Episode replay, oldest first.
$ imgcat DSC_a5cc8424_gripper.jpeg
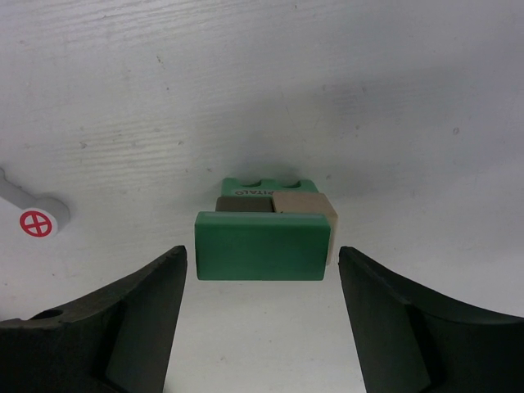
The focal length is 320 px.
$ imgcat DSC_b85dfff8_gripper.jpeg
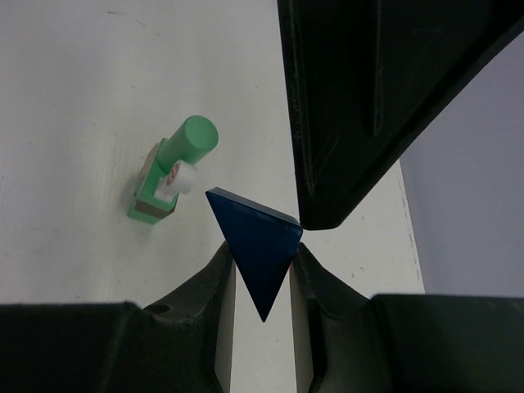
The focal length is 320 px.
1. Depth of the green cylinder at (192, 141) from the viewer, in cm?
23.6 centimeters
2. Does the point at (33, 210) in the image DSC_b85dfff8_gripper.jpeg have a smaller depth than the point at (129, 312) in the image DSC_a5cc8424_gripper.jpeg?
no
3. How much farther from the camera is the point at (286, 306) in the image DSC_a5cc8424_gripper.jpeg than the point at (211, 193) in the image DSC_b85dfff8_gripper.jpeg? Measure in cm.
12.9 centimeters
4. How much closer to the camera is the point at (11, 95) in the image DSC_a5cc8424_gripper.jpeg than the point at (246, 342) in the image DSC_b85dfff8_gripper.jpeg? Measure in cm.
18.7 centimeters
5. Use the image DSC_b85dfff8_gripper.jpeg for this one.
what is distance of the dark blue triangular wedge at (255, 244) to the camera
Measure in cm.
12.8 centimeters
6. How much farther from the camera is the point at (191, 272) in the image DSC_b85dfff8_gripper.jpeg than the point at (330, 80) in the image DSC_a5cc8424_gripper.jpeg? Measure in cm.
16.0 centimeters
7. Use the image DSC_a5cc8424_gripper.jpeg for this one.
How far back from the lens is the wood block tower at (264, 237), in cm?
14.3 centimeters
